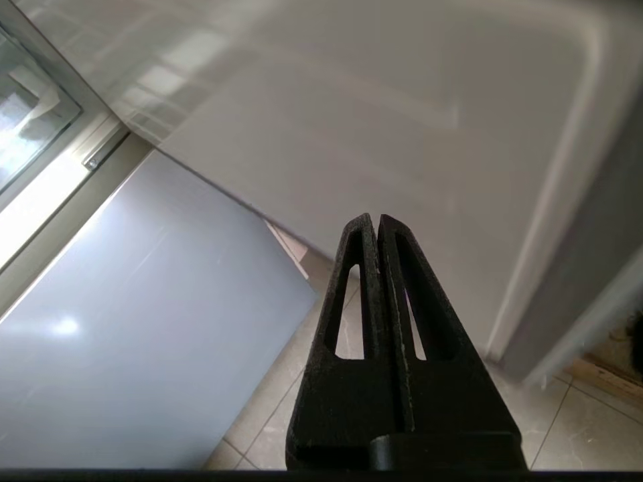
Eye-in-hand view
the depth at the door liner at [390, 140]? 0.237 meters
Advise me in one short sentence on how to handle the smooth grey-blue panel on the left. Push gently with a soft contact so its smooth surface doesn't get scratched.
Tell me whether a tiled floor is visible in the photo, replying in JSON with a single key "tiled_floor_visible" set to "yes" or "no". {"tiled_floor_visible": "yes"}
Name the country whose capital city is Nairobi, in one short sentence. Nairobi is the capital of Kenya.
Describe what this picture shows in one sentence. A black two-fingered gripper points into a room with a glossy white panel above it, a smooth grey-blue panel to the left, a window at the upper left and beige tiles below.
